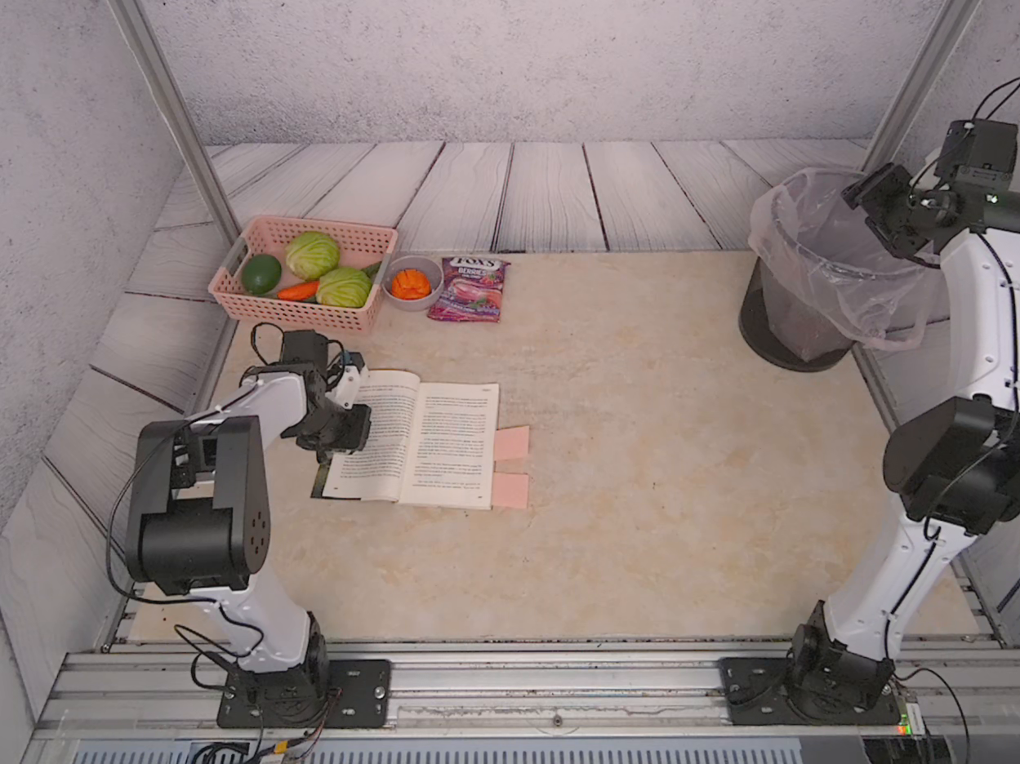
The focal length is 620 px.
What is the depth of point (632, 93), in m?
1.011
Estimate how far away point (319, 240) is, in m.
1.164
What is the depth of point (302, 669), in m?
0.637
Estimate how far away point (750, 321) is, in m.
1.103
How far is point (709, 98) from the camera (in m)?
1.014
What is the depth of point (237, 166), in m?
1.118
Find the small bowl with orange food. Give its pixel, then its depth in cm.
(410, 282), 110.2 cm
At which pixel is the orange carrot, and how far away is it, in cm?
(298, 290), 114.4 cm
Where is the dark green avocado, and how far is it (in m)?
(260, 272), 1.158 m
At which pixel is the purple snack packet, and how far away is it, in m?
(470, 290), 1.148 m
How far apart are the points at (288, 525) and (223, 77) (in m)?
0.700
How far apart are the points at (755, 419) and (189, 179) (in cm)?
104.7
